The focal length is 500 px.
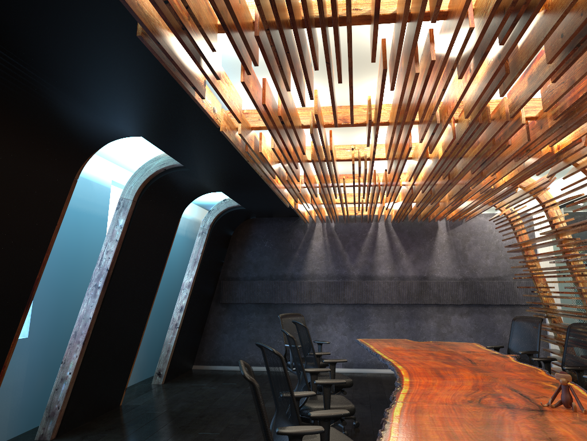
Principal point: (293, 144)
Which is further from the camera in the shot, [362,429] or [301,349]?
[301,349]

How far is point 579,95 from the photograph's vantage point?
3.52 metres

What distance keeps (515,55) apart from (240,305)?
8675mm

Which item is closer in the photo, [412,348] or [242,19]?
[242,19]

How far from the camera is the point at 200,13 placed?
8.44ft

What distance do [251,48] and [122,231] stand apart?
406 centimetres

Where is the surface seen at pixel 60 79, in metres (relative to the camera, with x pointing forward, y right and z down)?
(3.55, -1.64, -0.46)

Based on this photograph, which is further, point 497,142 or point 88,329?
point 88,329

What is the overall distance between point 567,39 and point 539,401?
2701 millimetres

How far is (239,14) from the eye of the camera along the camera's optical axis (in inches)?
99.9

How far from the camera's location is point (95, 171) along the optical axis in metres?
7.62

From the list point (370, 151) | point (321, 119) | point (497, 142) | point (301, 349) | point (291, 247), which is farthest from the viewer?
point (291, 247)

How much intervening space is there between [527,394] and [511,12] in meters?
3.14

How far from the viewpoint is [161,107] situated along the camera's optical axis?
13.4 ft

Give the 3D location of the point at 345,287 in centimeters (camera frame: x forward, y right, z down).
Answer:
(1031, 106, 293)

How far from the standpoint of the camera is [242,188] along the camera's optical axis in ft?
24.4

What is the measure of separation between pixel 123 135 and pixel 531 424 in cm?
399

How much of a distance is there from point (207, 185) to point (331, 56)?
14.8 ft

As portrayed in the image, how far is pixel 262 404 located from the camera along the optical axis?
2510mm

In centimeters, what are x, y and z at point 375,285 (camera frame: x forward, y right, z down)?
(1025, 167, 285)

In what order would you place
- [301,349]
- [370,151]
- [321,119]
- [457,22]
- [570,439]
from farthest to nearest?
[301,349] > [370,151] > [321,119] > [570,439] > [457,22]

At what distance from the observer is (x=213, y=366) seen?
10.2 m

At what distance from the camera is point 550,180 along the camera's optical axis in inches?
239
